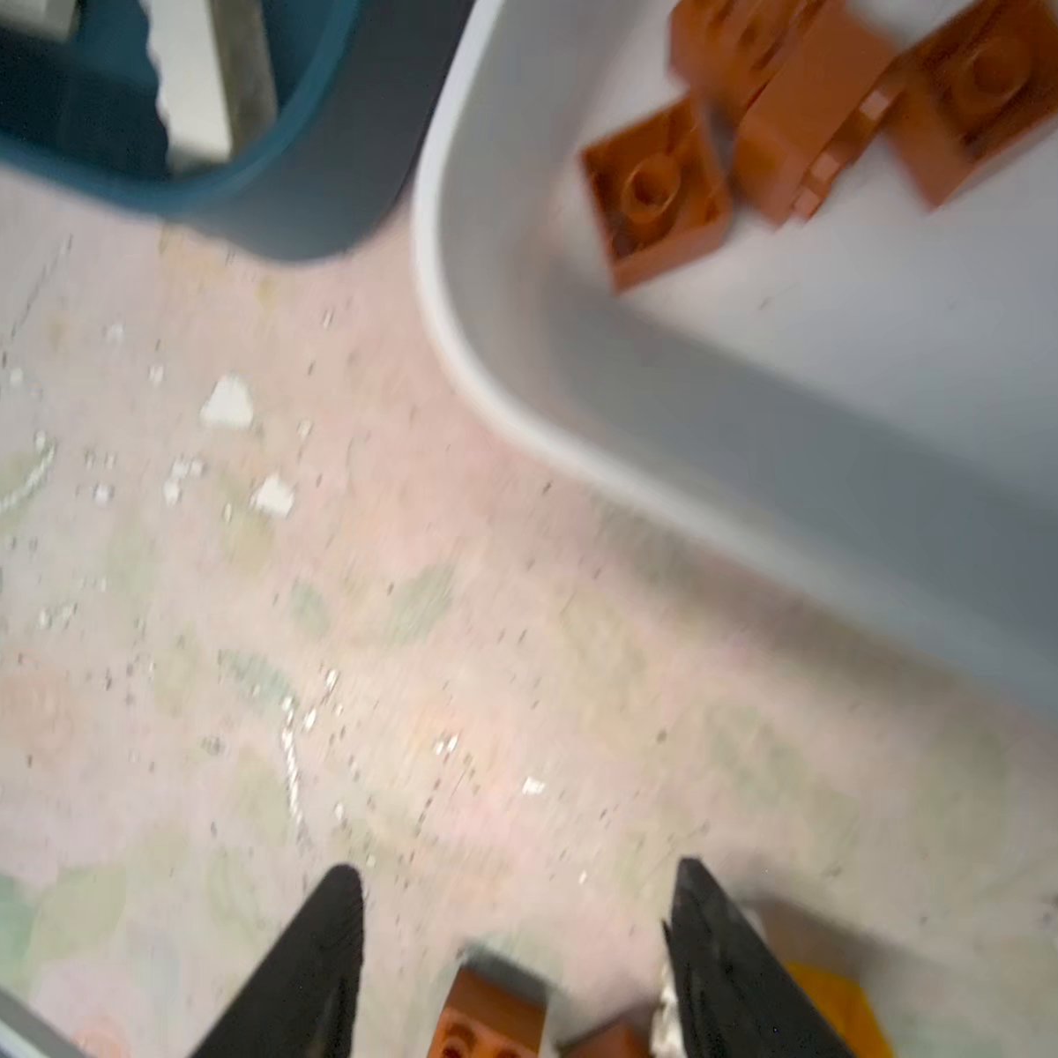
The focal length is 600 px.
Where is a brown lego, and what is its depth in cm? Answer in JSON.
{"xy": [819, 112], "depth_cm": 14.0}
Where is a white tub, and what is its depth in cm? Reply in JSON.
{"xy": [989, 413], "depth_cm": 16.2}
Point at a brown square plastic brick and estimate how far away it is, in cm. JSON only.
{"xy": [654, 170], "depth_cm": 15.7}
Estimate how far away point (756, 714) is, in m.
0.18
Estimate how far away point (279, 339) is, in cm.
20.8
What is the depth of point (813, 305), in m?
0.17
